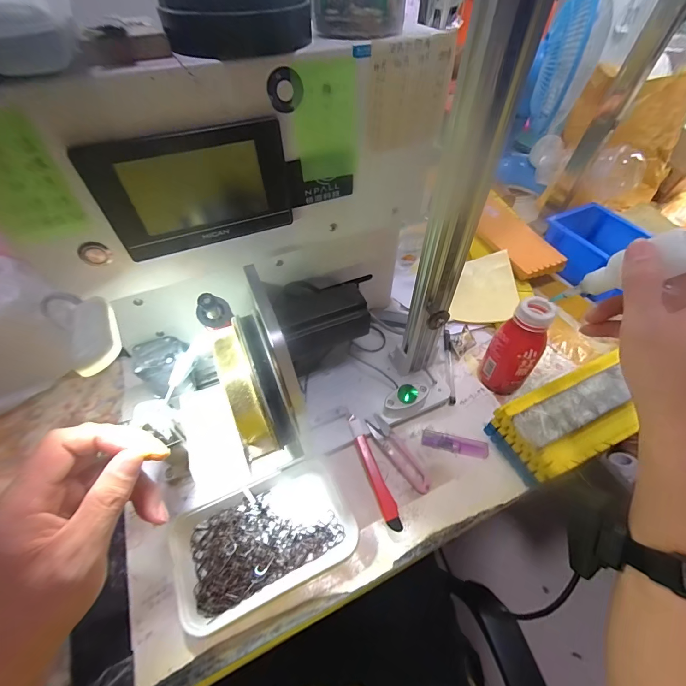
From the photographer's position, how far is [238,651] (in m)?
0.299

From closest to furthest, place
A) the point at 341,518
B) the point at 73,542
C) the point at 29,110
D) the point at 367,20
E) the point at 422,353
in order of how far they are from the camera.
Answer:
the point at 29,110 < the point at 73,542 < the point at 367,20 < the point at 341,518 < the point at 422,353

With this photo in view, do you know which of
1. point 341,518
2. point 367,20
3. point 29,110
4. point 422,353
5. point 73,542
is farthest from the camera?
point 422,353

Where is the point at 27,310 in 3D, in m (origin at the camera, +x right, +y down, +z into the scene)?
(-0.429, -0.044, 0.454)

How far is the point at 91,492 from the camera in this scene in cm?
22.5

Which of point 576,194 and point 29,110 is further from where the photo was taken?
point 576,194

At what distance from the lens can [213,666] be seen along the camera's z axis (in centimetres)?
29.4

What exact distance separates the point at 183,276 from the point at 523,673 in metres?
0.566

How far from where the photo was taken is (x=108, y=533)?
0.720ft

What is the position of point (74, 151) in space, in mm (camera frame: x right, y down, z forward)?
(-167, -119, 208)

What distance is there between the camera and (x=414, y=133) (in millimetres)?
302

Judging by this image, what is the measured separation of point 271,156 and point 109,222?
0.431 feet

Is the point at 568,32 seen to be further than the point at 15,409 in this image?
Yes

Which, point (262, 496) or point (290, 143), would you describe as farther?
point (262, 496)

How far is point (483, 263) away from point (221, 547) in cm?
55.5

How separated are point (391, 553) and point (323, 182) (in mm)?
369

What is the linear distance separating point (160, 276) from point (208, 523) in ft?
0.857

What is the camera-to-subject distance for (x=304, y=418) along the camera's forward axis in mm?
414

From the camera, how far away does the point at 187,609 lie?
0.302m

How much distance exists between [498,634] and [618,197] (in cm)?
74.8

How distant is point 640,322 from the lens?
0.838ft

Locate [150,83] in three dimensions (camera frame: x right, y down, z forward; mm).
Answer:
(-116, -155, 200)

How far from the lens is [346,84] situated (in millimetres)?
247
